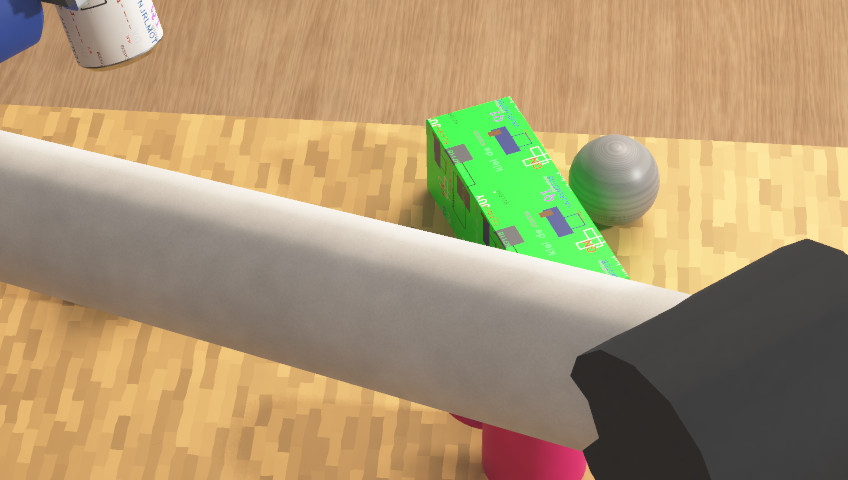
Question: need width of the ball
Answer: 0.06 meters

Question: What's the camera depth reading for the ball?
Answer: 1.52 meters

